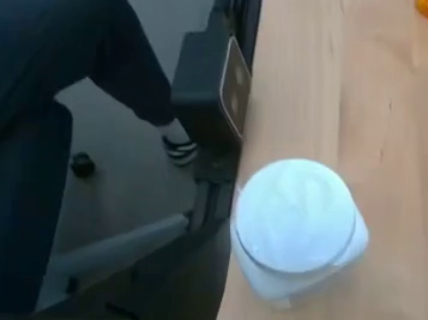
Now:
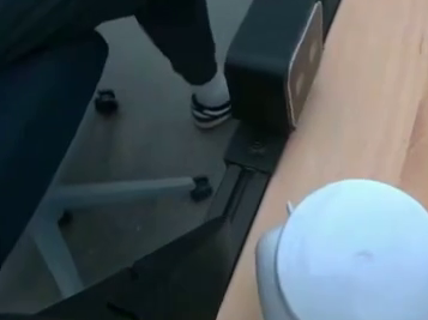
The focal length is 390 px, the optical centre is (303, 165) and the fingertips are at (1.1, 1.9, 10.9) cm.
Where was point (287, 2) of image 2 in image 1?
[207, 45]
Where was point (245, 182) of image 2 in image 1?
[216, 194]
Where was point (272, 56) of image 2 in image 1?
[205, 90]
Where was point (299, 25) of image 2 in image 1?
[220, 60]
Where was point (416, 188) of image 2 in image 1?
[351, 159]
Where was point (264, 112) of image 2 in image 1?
[221, 133]
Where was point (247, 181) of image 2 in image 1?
[217, 192]
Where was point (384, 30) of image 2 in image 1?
[298, 41]
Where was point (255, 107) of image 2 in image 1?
[210, 132]
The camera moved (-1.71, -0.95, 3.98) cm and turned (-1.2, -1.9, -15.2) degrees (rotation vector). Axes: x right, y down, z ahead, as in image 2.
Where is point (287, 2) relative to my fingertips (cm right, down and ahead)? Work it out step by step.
In image 1: (207, 45)
Lens distortion: small
Corrected for the turn = (207, 45) rotated by (1.2, 1.9, 15.2) degrees = (256, 18)
Disparity in x = 256 - 287 = -31 px
Pixels from centre = 256 - 303 = -47 px
Depth = (focal length * move right - pixels from centre * move ahead) / disparity = (390 * (-1.71) - (-47) * 3.98) / (-31) = (-666.9 - (-187.06)) / (-31) = -479.84 / (-31) = 15.5 cm
Right of the camera = (x - centre x) * depth / focal length = (287 - 303) * 15.5 / 390 = -0.6 cm
Down from the camera = (y - centre y) * depth / focal length = (2 - 165) * 15.5 / 390 = -6.5 cm
Offset = (right, down, depth) - fingertips = (-0.6, -6.5, 15.5) - (1.1, 1.9, 10.9) = (-1.7, -8.4, 4.6) cm
Between the fingers? no
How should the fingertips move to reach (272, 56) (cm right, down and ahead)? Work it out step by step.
In image 1: (205, 90)
Lens distortion: small
Corrected for the turn = (205, 90) rotated by (1.2, 1.9, 15.2) degrees = (242, 61)
Disparity in x = 242 - 272 = -30 px
Pixels from centre = 242 - 303 = -61 px
Depth = (focal length * move right - pixels from centre * move ahead) / disparity = (390 * (-1.71) - (-61) * 3.98) / (-30) = (-666.9 - (-242.78)) / (-30) = -424.12 / (-30) = 14.1 cm
Right of the camera = (x - centre x) * depth / focal length = (272 - 303) * 14.1 / 390 = -1.1 cm
Down from the camera = (y - centre y) * depth / focal length = (56 - 165) * 14.1 / 390 = -3.9 cm
Offset = (right, down, depth) - fingertips = (-1.1, -3.9, 14.1) - (1.1, 1.9, 10.9) = (-2.2, -5.8, 3.2) cm
Between the fingers? no
